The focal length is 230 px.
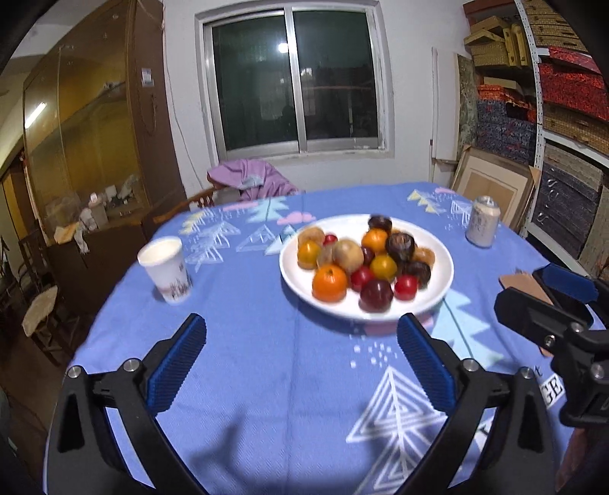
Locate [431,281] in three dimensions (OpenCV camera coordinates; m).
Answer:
(0.186, 0.044, 0.298)

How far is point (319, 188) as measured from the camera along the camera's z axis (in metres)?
1.461

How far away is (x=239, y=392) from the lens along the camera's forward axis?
202mm

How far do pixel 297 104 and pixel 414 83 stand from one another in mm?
780

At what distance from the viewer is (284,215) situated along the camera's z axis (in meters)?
0.546

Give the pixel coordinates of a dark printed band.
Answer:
(180, 283)

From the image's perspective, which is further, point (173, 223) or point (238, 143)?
point (238, 143)

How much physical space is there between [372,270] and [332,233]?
129 mm

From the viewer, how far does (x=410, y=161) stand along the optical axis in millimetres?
1375

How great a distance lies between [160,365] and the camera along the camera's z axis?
6.6cm

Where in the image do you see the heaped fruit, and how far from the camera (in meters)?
(358, 261), 0.285 meters

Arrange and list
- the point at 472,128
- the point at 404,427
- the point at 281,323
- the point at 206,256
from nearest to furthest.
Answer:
1. the point at 404,427
2. the point at 281,323
3. the point at 206,256
4. the point at 472,128

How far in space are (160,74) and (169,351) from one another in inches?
61.91

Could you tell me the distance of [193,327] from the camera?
3.73 inches

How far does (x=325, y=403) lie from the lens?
0.189 m

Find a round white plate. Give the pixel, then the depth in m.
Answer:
(443, 267), 0.296 m

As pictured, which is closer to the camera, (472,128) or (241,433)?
(241,433)

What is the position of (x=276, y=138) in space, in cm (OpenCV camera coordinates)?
(-15.9, -73.9, 141.5)

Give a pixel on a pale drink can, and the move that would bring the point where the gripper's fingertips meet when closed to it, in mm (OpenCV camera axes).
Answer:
(482, 222), offset (344, -89, 213)

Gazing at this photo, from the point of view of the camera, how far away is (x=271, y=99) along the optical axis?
126.8cm

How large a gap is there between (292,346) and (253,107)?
150.3 centimetres
